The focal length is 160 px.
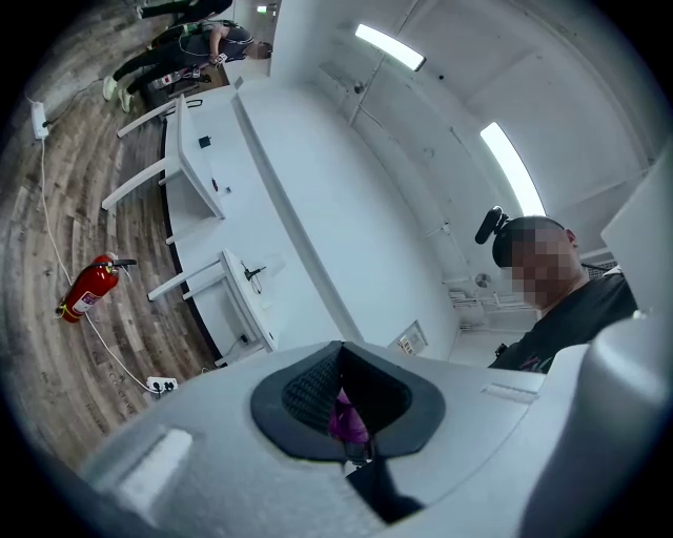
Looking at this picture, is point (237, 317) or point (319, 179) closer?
point (237, 317)

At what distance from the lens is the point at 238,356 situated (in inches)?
47.93

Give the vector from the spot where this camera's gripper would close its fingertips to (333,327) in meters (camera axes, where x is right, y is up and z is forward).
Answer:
(-0.057, -0.586, 1.462)

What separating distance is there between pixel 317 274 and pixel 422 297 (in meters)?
1.332

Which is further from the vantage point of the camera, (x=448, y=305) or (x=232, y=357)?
(x=448, y=305)

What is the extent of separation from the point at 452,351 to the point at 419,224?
6.223 feet

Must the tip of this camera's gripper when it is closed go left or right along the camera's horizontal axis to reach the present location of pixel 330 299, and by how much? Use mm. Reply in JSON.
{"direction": "left", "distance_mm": 90}

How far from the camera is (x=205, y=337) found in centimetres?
116.9

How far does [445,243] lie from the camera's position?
187.9 centimetres

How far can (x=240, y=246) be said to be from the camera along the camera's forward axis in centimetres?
143.9

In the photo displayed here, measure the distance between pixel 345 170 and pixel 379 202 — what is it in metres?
0.589

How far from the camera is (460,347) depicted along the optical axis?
5.917ft

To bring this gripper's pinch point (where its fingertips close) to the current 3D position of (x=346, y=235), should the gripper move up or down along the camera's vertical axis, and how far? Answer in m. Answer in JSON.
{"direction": "up", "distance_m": 0.367}

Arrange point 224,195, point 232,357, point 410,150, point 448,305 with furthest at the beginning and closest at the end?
point 448,305
point 410,150
point 224,195
point 232,357

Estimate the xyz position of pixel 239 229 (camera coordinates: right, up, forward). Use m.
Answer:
(-1.021, 0.367, 1.465)

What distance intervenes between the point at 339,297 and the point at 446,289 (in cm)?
162.0

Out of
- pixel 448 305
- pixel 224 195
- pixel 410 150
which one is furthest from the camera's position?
pixel 448 305

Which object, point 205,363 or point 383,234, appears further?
point 383,234

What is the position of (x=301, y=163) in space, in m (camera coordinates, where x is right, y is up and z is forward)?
(-0.444, 1.214, 1.683)

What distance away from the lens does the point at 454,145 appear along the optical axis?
4.355 feet

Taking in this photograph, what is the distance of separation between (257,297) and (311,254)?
2.232 feet

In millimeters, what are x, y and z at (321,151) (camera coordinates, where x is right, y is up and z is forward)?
(-225, 1472, 1805)

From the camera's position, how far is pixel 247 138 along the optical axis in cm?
166.7

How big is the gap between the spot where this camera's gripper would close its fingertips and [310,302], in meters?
1.505

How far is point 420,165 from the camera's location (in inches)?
69.68

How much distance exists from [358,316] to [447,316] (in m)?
1.426

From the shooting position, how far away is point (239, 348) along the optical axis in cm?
125.6
